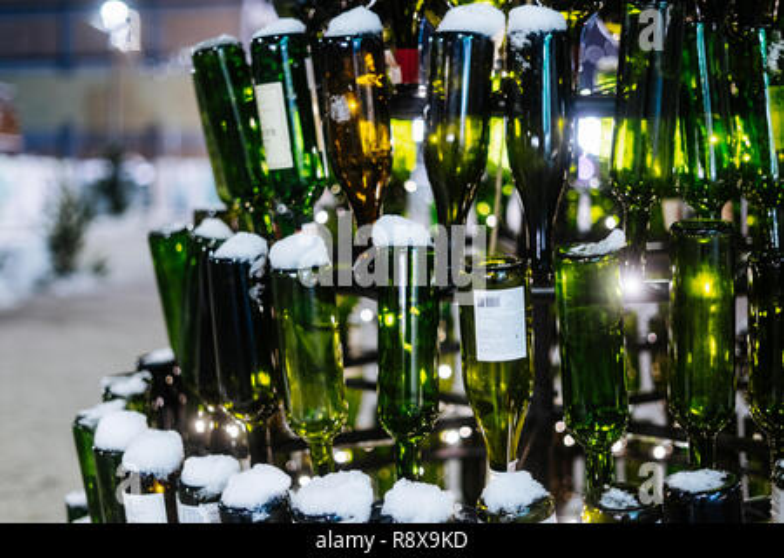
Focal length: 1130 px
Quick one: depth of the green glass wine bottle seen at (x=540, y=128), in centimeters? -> around 122.8 centimeters
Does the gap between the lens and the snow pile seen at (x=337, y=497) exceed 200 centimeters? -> nope
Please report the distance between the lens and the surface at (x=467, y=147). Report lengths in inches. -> around 48.7 inches
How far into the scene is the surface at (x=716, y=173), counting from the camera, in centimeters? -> around 124.1 centimeters
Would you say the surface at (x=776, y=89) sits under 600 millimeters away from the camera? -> nope
